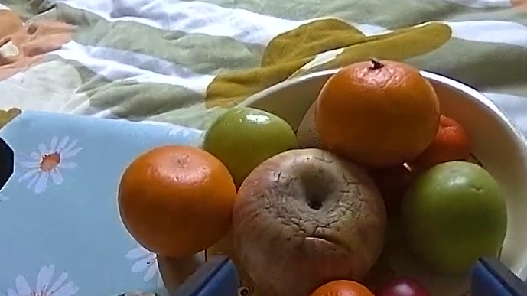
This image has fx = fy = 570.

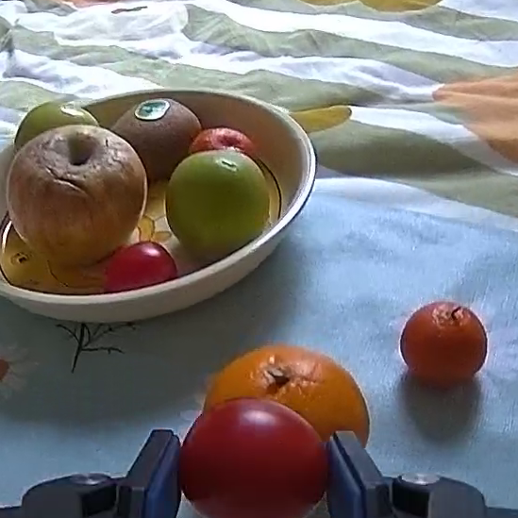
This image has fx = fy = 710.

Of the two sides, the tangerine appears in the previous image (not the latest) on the right.
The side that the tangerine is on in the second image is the right.
